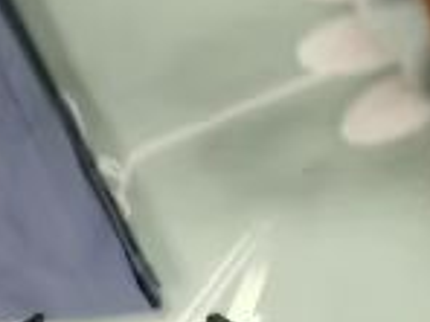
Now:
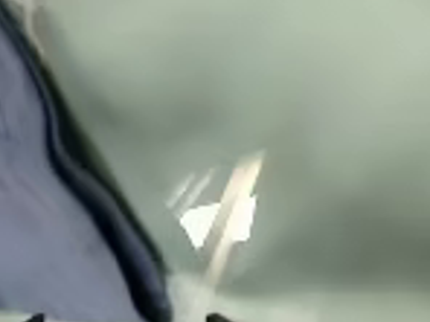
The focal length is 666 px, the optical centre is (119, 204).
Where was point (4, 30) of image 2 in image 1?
[94, 179]
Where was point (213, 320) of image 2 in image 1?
on the gripper
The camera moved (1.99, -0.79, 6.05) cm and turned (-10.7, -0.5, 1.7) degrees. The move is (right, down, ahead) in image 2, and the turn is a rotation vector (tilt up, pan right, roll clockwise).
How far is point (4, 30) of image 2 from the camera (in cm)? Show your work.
Match in image 1: (94, 179)
Lens distortion: small
Without the rotation = (94, 179) rotated by (10.7, 0.5, -1.7) degrees = (97, 53)
Shift in x = 97 - 4 = 93 px
Pixels from centre = 97 - 119 = -22 px
Depth = (focal length * move right - pixels from centre * move ahead) / shift = (666 * 1.99 - (-22) * 6.05) / 93 = (1325.34 - (-133.1)) / 93 = 1458.44 / 93 = 15.7 cm
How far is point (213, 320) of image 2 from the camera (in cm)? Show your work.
Match in image 1: it moves with the camera, so can't triangulate
Estimated depth ~ 19.0 cm
